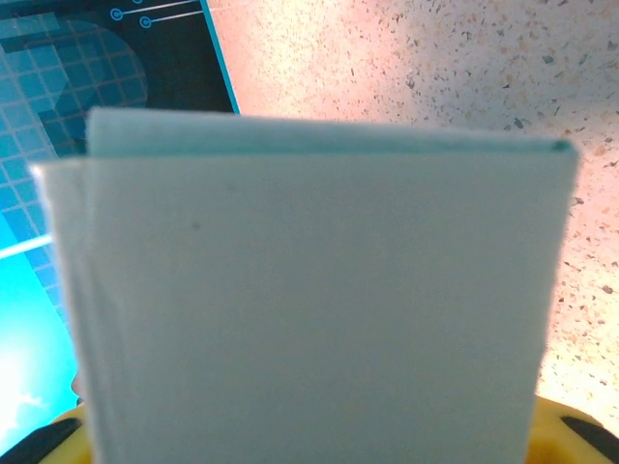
When pixel (603, 400) and pixel (524, 29) are compared by distance to the camera, the closer is pixel (524, 29).
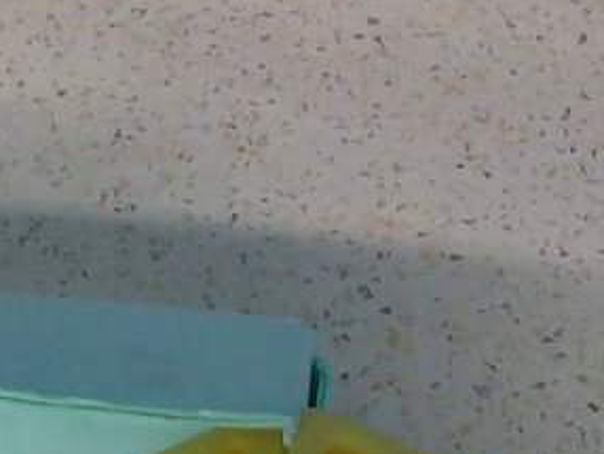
When pixel (167, 433) and pixel (541, 176) are compared by distance to the camera, the closer is pixel (167, 433).
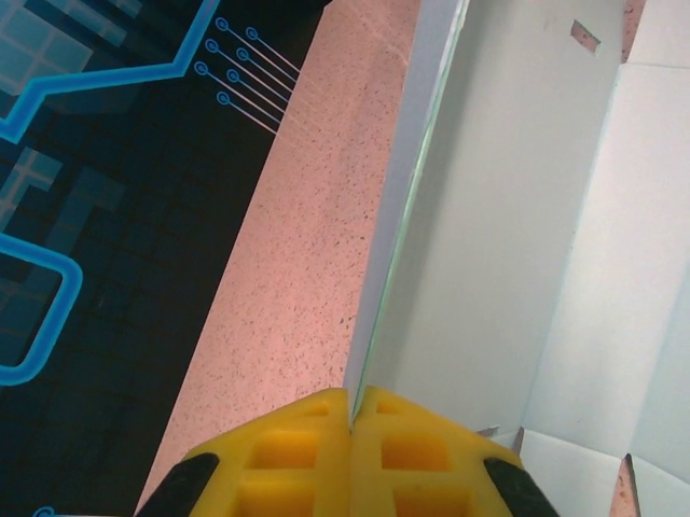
When pixel (306, 424) and pixel (120, 60) are compared by distance to the camera, the closer is pixel (306, 424).
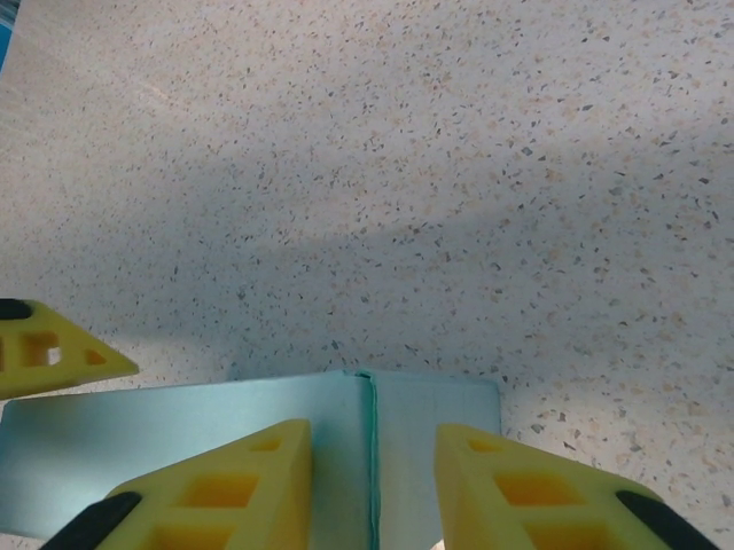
When pixel (123, 134) and pixel (647, 439) are compared by distance to the camera, the closer is pixel (647, 439).
